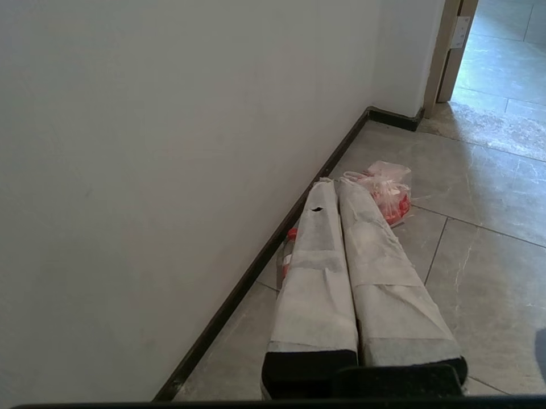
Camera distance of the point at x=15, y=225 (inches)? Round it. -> 15 in
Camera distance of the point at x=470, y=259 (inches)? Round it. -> 34 in
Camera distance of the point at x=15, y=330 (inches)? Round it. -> 16 in
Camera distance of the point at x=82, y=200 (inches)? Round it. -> 17 in
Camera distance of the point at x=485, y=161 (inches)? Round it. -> 44 in
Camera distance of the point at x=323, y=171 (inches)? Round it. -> 43 in
